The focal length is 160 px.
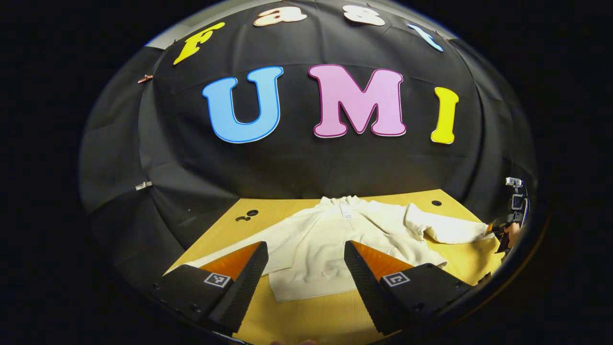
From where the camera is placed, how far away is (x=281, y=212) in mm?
633

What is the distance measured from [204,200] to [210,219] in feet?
0.464

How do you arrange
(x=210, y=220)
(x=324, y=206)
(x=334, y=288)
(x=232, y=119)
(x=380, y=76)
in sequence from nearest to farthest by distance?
(x=334, y=288)
(x=380, y=76)
(x=232, y=119)
(x=324, y=206)
(x=210, y=220)

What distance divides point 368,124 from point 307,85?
26.0 centimetres

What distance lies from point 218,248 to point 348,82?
0.785 metres

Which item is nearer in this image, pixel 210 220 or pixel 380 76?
pixel 380 76

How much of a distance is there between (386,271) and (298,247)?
0.375 meters

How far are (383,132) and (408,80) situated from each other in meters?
0.285

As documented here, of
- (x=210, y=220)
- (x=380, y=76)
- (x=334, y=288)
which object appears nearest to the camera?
(x=334, y=288)

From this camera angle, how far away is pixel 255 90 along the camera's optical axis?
1.467 feet

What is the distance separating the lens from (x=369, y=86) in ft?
1.348

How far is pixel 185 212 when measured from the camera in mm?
630

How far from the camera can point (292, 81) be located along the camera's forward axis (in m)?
0.428

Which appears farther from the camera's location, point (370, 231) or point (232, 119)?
point (232, 119)

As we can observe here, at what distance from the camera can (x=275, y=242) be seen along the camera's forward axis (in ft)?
1.457

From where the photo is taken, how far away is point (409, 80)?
37.1 cm

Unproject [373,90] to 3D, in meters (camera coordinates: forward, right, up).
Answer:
(0.414, 0.234, 0.333)

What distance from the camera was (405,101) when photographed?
41.6cm

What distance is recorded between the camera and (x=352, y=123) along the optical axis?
480 millimetres

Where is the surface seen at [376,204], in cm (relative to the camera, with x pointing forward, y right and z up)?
(58.1, 29.5, -13.8)

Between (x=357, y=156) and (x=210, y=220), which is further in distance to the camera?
(x=210, y=220)

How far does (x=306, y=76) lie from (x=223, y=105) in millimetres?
330

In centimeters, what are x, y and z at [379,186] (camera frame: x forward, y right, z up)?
(62.0, 32.3, -5.5)
